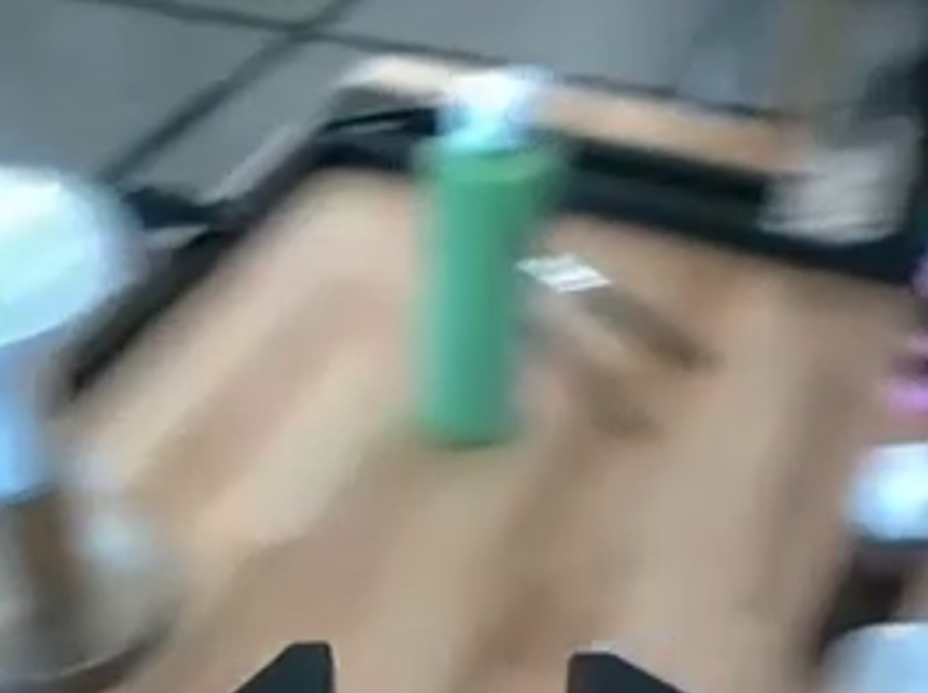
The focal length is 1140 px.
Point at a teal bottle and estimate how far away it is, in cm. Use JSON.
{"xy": [492, 166], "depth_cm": 43.9}
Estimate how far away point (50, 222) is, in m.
0.343
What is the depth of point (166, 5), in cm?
309.7
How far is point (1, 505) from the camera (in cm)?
38.5
